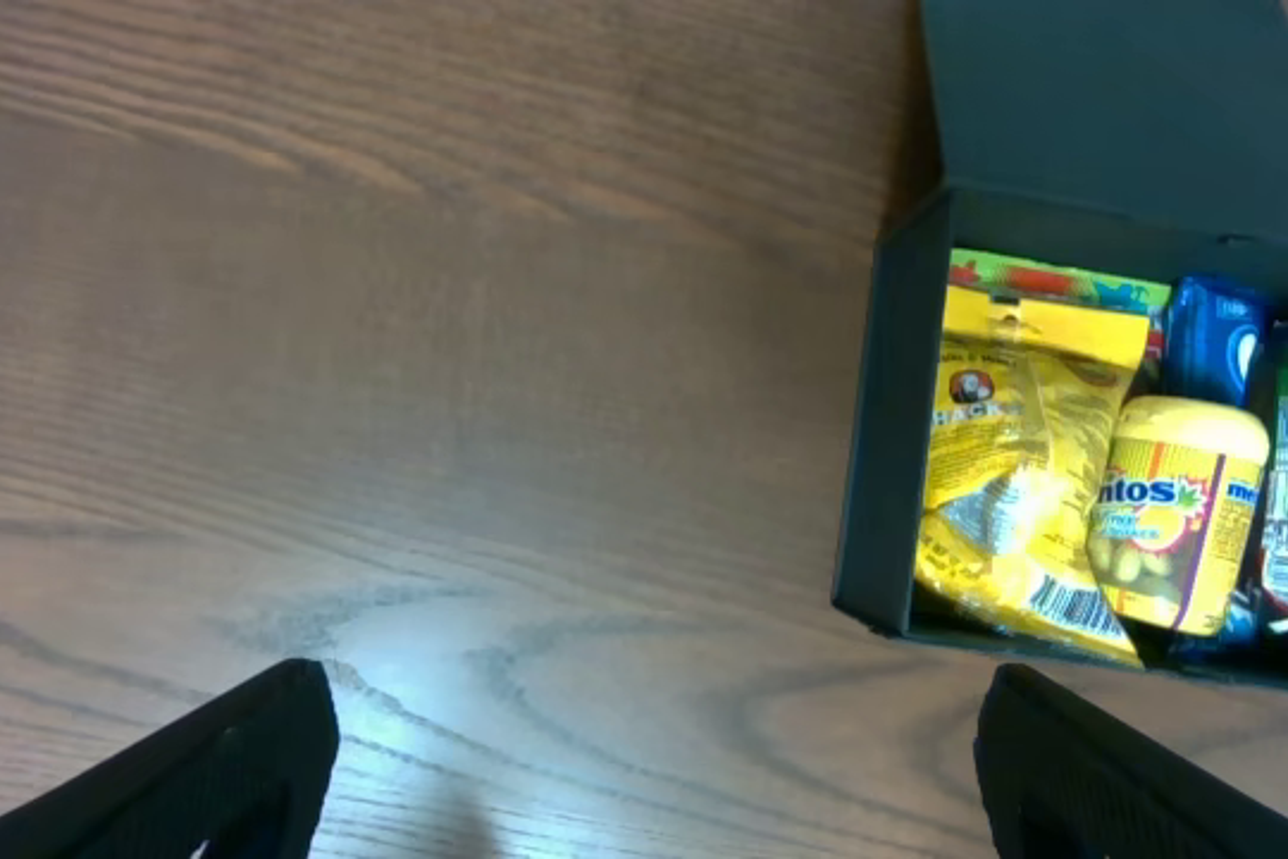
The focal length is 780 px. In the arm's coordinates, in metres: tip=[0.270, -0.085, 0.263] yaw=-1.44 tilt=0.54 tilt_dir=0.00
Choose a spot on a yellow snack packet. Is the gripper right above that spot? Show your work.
Yellow snack packet: at (1038, 356)
Going straight down, the gripper lands at: (600, 548)
Offset right in the image ~ 0.190 m
Offset up in the image ~ 0.088 m
Image right, in the arm's axes = (cos(yaw), sin(yaw)) = (cos(-1.44), sin(-1.44)) = (0.130, -0.991)
Image up, in the arm's axes = (-sin(yaw), cos(yaw)) = (0.991, 0.130)
Move = offset right * image right + offset up * image up = 0.190 * (0.130, -0.991) + 0.088 * (0.991, 0.130) = (0.112, -0.177) m
New position = tip + move = (0.270, -0.085) + (0.112, -0.177) = (0.382, -0.262) m
Length of the move = sqrt(0.112**2 + (-0.177)**2) = 0.209 m
Lined up (within 0.02 m)? 0.209 >= 0.02, so no
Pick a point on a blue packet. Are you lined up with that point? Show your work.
Blue packet: at (1220, 320)
Going straight down, the gripper lands at: (600, 548)
Offset right in the image ~ 0.281 m
Offset up in the image ~ 0.107 m
Image right, in the arm's axes = (cos(yaw), sin(yaw)) = (cos(-1.44), sin(-1.44)) = (0.130, -0.991)
Image up, in the arm's axes = (-sin(yaw), cos(yaw)) = (0.991, 0.130)
Move = offset right * image right + offset up * image up = 0.281 * (0.130, -0.991) + 0.107 * (0.991, 0.130) = (0.143, -0.265) m
New position = tip + move = (0.270, -0.085) + (0.143, -0.265) = (0.413, -0.350) m
Length of the move = sqrt(0.143**2 + (-0.265)**2) = 0.301 m
Lined up (within 0.02 m)? 0.301 >= 0.02, so no
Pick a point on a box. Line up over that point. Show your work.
Box: at (1155, 158)
Going straight down, the gripper lands at: (600, 548)
Offset right in the image ~ 0.230 m
Offset up in the image ~ 0.168 m
Image right, in the arm's axes = (cos(yaw), sin(yaw)) = (cos(-1.44), sin(-1.44)) = (0.130, -0.991)
Image up, in the arm's axes = (-sin(yaw), cos(yaw)) = (0.991, 0.130)
Move = offset right * image right + offset up * image up = 0.230 * (0.130, -0.991) + 0.168 * (0.991, 0.130) = (0.196, -0.206) m
New position = tip + move = (0.270, -0.085) + (0.196, -0.206) = (0.466, -0.291) m
Length of the move = sqrt(0.196**2 + (-0.206)**2) = 0.284 m
Lined up before the move (within 0.02 m)? 0.284 >= 0.02, so no
